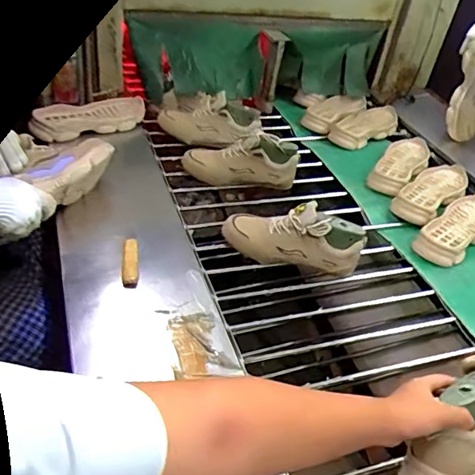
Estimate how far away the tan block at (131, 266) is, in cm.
83.2
